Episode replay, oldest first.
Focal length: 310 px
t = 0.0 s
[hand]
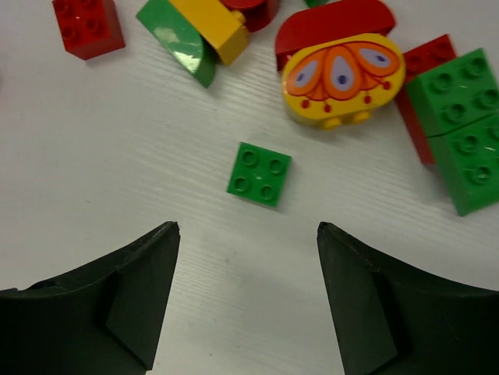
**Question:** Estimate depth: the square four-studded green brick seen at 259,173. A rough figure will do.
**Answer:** about 18 cm

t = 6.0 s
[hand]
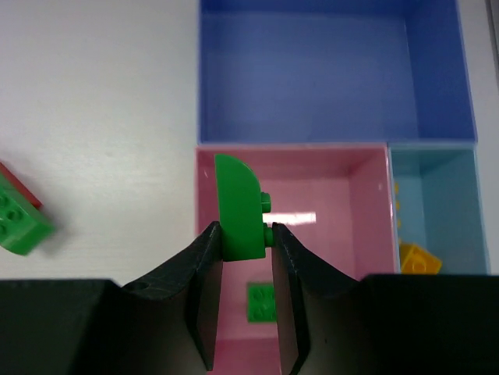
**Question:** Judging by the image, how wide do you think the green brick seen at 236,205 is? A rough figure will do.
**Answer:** about 2 cm

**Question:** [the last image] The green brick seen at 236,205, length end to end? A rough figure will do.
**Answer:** about 4 cm

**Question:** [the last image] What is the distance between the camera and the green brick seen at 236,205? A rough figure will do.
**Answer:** about 13 cm

